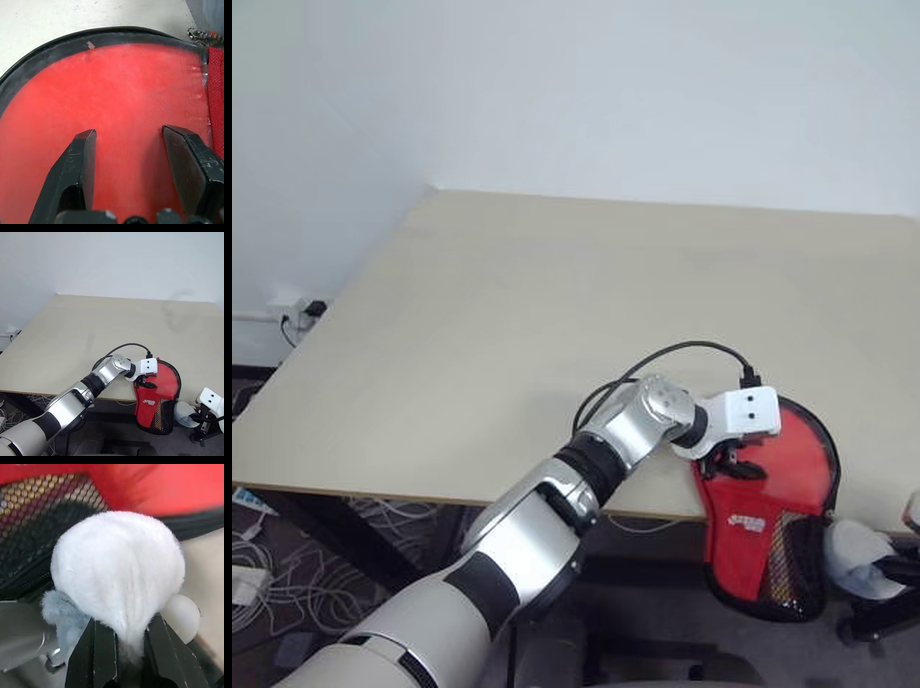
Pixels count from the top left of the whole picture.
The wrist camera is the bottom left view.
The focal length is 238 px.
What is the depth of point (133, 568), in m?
0.073
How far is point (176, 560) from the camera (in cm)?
8.3
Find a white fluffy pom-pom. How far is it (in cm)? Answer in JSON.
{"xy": [119, 573], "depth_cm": 7.2}
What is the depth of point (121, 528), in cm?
8.0
